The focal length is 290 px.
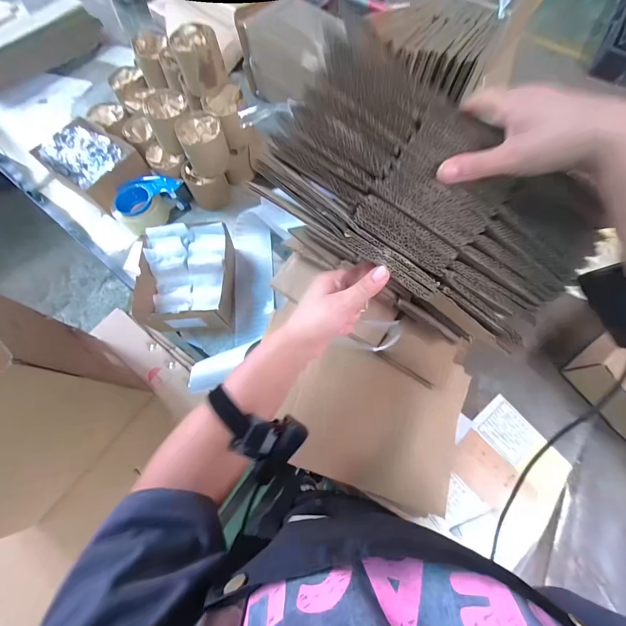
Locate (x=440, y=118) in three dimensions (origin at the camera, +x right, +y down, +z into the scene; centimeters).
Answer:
(11.6, -17.7, 26.8)

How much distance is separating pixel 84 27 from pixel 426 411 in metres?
1.429

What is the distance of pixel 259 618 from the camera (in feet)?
0.558

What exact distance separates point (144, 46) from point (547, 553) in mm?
1282

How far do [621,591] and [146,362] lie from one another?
956mm

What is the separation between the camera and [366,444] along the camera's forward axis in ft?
1.377

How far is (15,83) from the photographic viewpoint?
866mm

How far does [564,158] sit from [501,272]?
0.339 ft

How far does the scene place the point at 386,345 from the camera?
0.454m

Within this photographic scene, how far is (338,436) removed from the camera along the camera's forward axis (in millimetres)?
424

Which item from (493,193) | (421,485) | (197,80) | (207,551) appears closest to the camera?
(207,551)

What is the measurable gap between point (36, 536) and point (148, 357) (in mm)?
404

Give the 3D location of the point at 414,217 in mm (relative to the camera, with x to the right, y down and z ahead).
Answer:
(97, -92, 281)

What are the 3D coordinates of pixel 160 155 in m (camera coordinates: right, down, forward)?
(-0.344, -0.357, 0.665)

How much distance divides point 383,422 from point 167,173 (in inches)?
27.17

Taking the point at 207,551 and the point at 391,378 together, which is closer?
the point at 207,551

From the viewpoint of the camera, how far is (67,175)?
2.178 ft

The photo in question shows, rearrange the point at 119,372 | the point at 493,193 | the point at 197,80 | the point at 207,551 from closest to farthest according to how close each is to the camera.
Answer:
the point at 207,551 < the point at 493,193 < the point at 197,80 < the point at 119,372

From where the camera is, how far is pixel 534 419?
1.756 feet

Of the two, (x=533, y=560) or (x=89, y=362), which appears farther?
(x=89, y=362)

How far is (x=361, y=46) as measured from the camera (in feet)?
1.602

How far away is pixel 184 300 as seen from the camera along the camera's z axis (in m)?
0.594

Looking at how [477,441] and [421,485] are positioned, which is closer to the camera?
[421,485]
